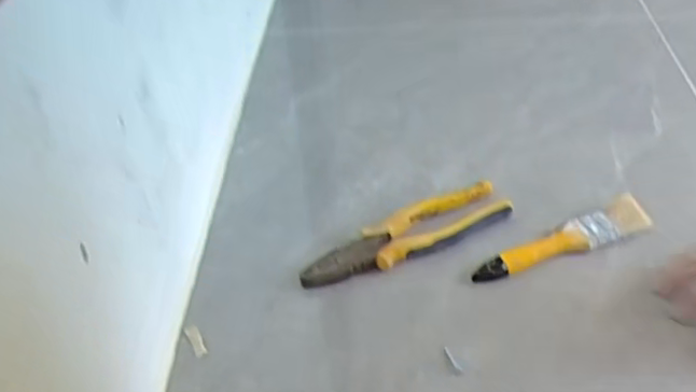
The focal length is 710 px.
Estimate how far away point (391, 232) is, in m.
0.67
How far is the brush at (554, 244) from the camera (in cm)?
66.6
